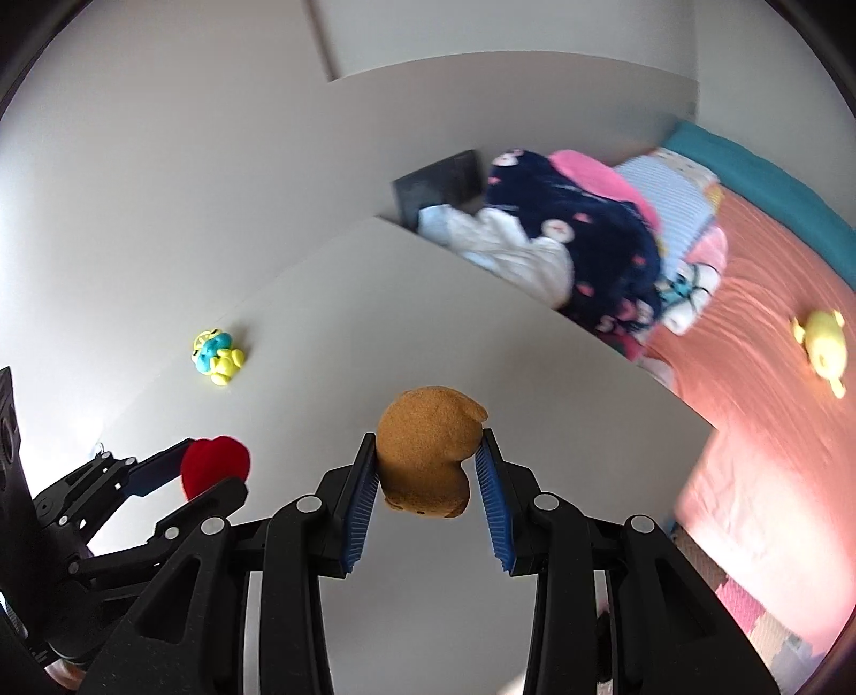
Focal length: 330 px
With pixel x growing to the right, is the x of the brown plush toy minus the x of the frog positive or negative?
positive
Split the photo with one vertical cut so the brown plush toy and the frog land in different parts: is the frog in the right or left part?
left
